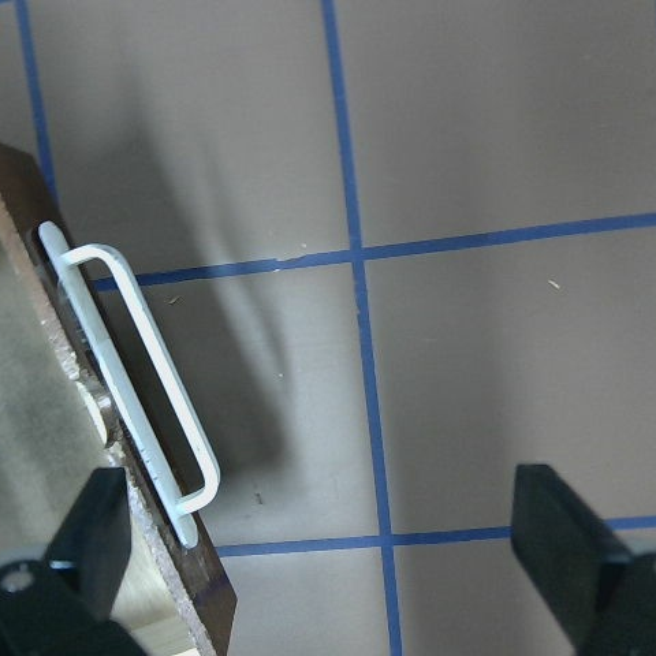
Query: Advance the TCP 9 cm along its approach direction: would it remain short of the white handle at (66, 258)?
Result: Yes
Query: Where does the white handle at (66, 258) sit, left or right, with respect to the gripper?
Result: left
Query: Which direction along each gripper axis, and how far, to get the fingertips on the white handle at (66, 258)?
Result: 13.1 cm left, 3.4 cm up, 20.5 cm forward
